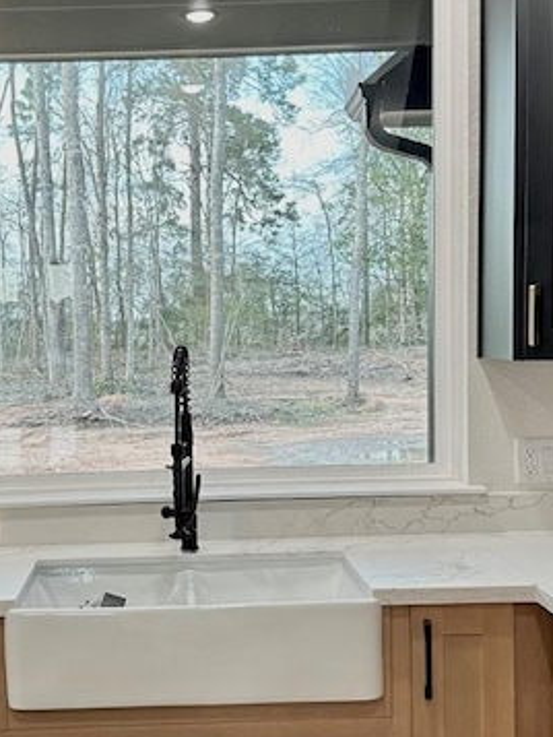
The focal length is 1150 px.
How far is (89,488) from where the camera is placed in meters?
2.97

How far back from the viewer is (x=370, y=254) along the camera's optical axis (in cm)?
307

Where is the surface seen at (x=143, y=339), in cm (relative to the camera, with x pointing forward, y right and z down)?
(303, -35, -7)

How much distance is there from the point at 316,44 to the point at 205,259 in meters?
0.62

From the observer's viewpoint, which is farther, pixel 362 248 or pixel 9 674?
pixel 362 248

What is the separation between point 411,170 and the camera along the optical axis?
3064 millimetres

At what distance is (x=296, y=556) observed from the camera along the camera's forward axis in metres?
2.76

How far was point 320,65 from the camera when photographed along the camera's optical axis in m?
3.05

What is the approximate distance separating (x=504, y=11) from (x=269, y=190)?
2.31 ft

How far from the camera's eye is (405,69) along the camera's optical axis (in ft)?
10.0

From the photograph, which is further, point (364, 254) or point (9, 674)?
point (364, 254)

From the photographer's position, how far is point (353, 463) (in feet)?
10.0

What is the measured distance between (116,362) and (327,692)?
3.56 feet

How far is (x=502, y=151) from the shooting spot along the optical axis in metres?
2.78

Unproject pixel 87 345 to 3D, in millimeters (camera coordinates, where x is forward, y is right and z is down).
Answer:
(3006, -499, -59)

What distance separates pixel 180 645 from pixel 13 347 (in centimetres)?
102

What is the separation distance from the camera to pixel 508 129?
2733mm

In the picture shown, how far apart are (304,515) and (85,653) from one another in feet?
2.65

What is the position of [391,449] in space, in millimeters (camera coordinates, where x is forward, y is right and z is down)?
(3074, 298, 216)

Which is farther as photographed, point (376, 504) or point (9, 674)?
point (376, 504)

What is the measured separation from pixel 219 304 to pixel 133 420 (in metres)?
0.38
